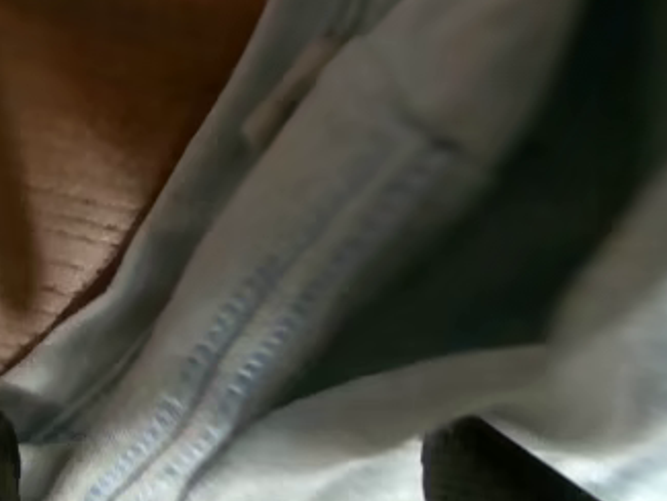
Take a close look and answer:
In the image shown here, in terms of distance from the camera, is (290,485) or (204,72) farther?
(290,485)

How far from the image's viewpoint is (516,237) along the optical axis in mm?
117

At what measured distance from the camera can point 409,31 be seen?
0.10 m

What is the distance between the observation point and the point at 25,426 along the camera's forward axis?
108 millimetres

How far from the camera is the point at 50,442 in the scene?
109mm

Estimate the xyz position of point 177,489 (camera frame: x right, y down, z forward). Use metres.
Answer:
(-0.027, 0.041, 0.114)

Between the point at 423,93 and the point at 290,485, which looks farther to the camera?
the point at 290,485

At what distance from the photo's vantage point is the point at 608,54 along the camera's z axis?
0.360ft

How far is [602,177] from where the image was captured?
0.12 metres

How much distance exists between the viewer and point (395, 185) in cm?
10.3

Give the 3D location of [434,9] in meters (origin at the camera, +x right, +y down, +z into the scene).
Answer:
(0.014, -0.035, 0.097)

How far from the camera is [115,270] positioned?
0.343 feet

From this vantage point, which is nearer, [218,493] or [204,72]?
[204,72]

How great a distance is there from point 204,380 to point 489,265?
2.01 inches

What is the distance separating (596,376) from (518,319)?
1.7cm

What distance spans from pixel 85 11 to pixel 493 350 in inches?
3.45

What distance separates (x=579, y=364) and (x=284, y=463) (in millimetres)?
54

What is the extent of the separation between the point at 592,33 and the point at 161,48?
0.216 feet

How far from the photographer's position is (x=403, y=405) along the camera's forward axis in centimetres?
11.7

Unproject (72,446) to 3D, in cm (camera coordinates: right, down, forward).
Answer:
(-4.4, 3.3, 10.9)

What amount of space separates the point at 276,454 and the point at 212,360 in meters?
0.02
